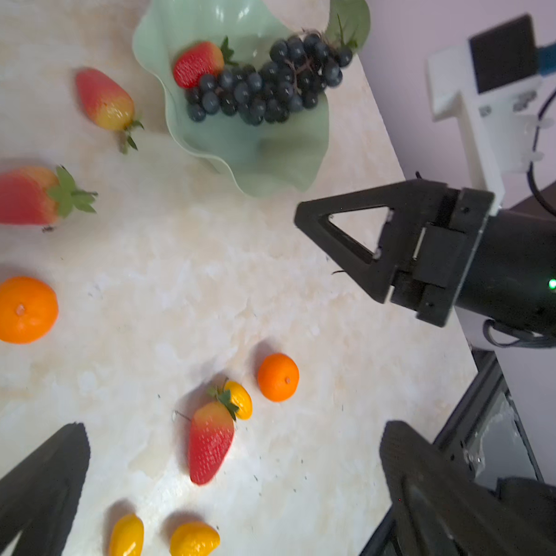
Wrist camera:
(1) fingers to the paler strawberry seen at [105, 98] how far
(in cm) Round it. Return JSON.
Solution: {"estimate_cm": 27}
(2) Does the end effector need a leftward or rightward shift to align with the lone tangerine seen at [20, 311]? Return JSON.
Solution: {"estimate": "left"}
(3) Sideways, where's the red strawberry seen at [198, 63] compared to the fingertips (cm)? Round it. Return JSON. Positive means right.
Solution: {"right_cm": -3}
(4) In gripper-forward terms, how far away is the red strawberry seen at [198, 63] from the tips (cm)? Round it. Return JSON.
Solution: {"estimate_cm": 32}
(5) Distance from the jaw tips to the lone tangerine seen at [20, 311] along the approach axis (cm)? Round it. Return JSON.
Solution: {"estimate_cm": 11}
